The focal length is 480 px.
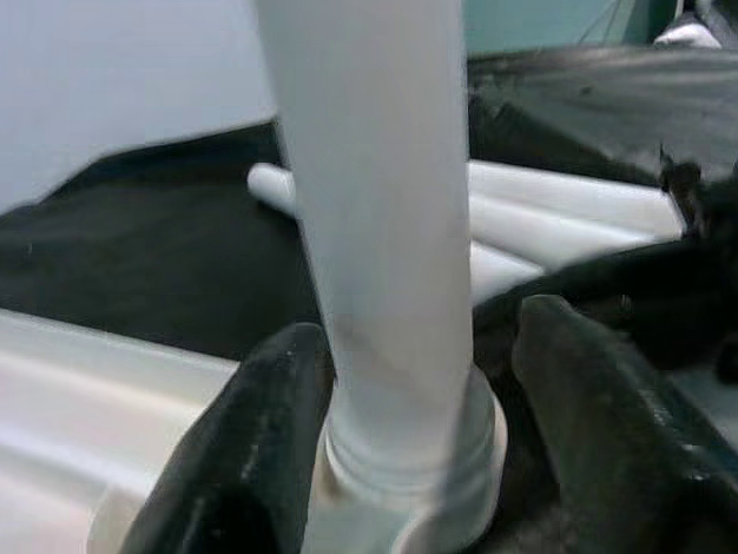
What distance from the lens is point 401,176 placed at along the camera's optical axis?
0.252 feet

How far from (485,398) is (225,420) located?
60 millimetres

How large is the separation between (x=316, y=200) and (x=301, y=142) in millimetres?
10

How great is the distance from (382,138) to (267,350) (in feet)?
0.129

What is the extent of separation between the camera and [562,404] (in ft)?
0.262

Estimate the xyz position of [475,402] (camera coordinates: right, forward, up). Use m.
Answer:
(0.023, 0.101, -0.027)

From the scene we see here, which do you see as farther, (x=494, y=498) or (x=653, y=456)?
(x=494, y=498)

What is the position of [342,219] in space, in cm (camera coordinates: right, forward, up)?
(-0.4, 8.2, 1.0)

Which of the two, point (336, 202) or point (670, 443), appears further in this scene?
point (336, 202)

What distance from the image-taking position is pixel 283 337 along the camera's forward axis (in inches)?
3.28

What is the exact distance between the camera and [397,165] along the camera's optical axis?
76 millimetres

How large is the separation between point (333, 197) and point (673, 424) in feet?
0.194

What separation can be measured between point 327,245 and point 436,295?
0.072ft

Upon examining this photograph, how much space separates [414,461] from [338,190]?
0.192ft

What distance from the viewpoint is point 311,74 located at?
0.072m

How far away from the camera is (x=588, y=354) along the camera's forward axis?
0.075 metres

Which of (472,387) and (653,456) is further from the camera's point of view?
(472,387)

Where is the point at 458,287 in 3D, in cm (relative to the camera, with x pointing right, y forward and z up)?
(1.7, 9.2, -0.2)

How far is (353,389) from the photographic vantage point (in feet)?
0.319

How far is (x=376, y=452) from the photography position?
101mm

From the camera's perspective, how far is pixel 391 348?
0.297 feet
